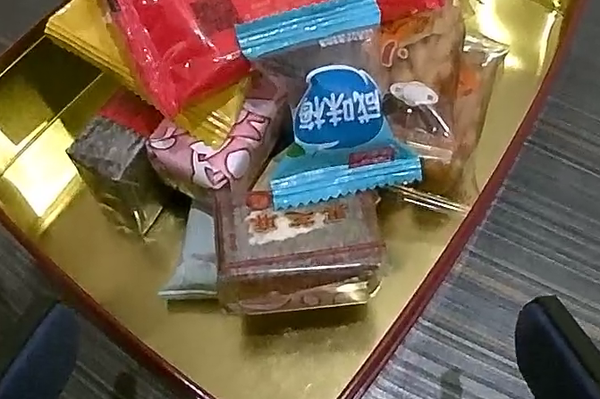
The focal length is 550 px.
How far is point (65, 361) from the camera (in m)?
0.098
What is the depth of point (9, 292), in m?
0.187
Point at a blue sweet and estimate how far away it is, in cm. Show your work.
Position in the image: (335, 116)
Edges: (308, 6), (349, 194)
Size in pixels = sqrt((349 - 308)**2 + (194 - 6)**2) = 192 px
Actual size ~ 5.6 cm
Distance from the camera = focal length * actual size / size in pixels = 550 * 5.6 / 192 = 16.0 cm
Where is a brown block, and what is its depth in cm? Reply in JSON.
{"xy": [293, 245], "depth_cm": 14.5}
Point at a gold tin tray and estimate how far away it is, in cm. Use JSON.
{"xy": [300, 382], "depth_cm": 16.2}
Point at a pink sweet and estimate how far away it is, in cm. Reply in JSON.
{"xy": [209, 154], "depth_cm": 16.7}
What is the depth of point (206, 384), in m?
0.164
